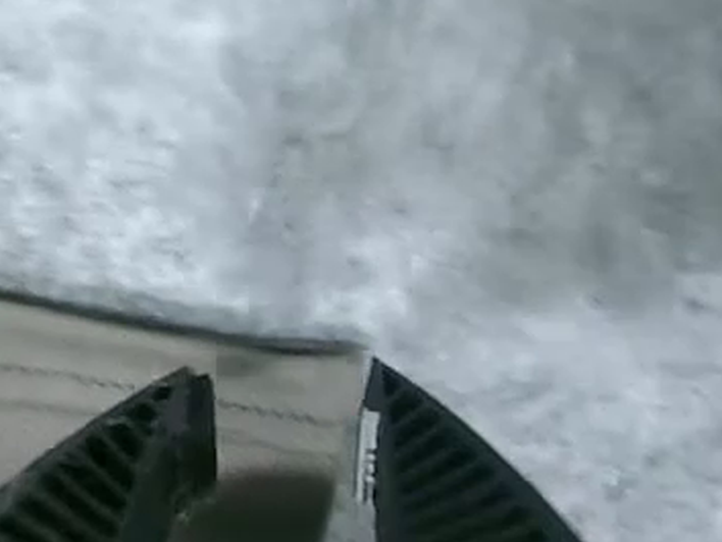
Q: How far is the point at (182, 84) located from the point at (280, 82)? In centimeters, please.
A: 1 cm.
Q: depth of the point at (431, 284)
In centimeters, please.
A: 12 cm.
Q: Checking: how far is the point at (270, 119) from my camera right now? In centimeters, please.
A: 11 cm.
Q: Estimate how far from the lens the point at (531, 318) is. In centimeters, please.
A: 13 cm.
Q: What's the length of the vector from the point at (270, 119) to the point at (716, 341)? In centimeters, please.
A: 7 cm.
Q: Let me know the depth of the point at (716, 341). In centimeters, please.
A: 13 cm.
Q: distance from camera to the point at (280, 82)? In centimeters, please.
A: 10 cm.
